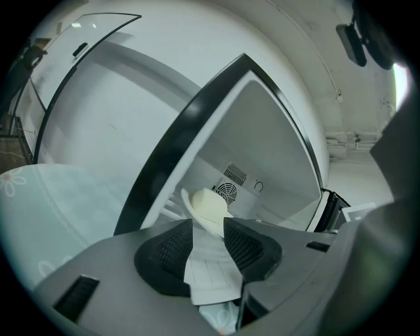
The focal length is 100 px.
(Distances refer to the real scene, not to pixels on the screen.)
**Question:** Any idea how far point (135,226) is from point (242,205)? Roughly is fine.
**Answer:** Estimated: 35 cm.

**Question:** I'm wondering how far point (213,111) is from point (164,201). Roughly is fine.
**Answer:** Looks like 8 cm.

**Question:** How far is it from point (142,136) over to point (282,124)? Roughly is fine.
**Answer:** Looks like 71 cm.

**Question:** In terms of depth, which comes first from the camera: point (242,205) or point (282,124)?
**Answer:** Should be point (282,124).

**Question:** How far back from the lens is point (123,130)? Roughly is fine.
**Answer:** Maybe 50 cm.

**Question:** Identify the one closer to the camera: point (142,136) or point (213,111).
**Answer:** Point (213,111) is in front.

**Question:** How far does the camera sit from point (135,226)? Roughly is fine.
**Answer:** I'd say 7 cm.

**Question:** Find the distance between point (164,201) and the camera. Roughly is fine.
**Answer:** The depth is 7 cm.

